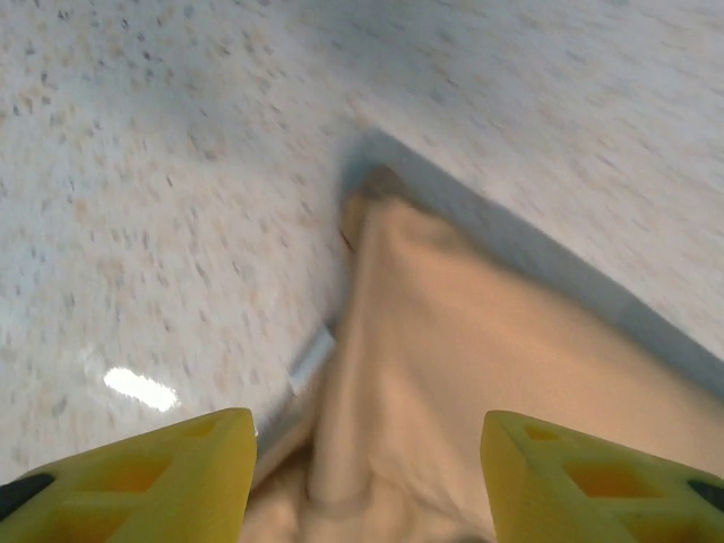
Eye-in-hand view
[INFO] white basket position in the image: white basket not visible
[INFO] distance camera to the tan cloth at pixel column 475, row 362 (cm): 17.4
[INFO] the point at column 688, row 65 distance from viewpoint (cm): 15.6
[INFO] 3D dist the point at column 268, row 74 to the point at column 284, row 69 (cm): 0.5
